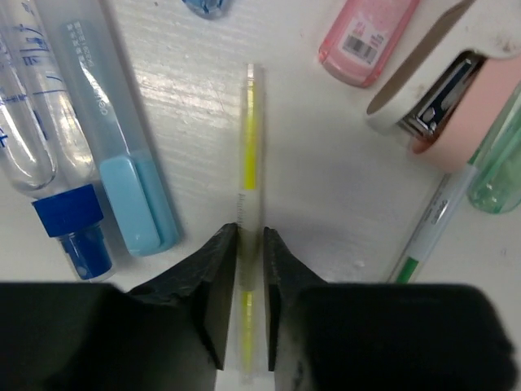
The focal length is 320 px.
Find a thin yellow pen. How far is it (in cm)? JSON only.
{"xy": [250, 131], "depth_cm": 14.1}
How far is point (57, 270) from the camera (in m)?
0.154
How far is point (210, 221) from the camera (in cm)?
15.0
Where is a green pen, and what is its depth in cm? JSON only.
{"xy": [427, 232], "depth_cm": 14.6}
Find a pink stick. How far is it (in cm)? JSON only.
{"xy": [366, 41], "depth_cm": 12.3}
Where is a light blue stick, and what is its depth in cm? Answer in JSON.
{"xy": [115, 138], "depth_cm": 13.0}
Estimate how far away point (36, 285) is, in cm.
3.4
